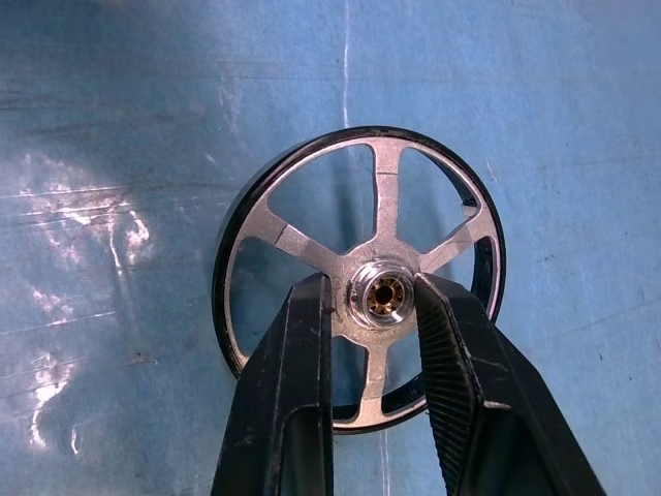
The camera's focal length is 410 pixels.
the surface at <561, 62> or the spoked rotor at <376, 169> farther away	The surface at <561, 62>
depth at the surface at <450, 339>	0.073 meters
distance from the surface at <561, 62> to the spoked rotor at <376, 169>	0.176 meters
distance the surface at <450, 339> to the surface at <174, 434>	0.079 meters
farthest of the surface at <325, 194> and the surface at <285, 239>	The surface at <325, 194>
